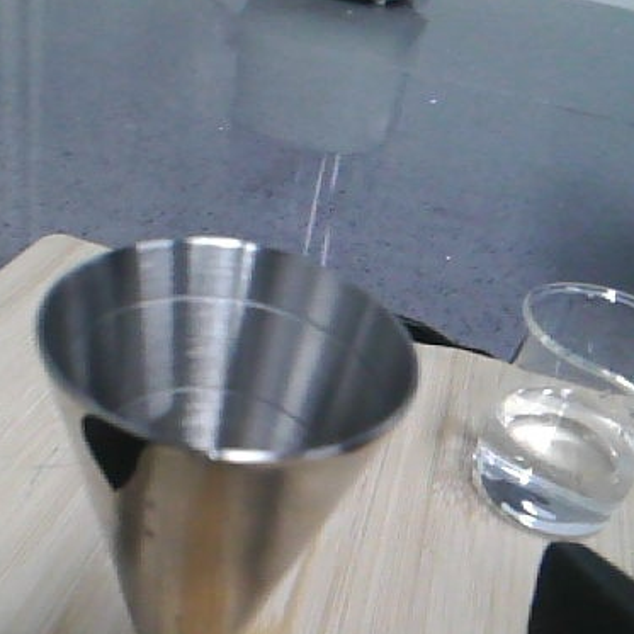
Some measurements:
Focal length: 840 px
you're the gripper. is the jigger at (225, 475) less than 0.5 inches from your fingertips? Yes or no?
No.
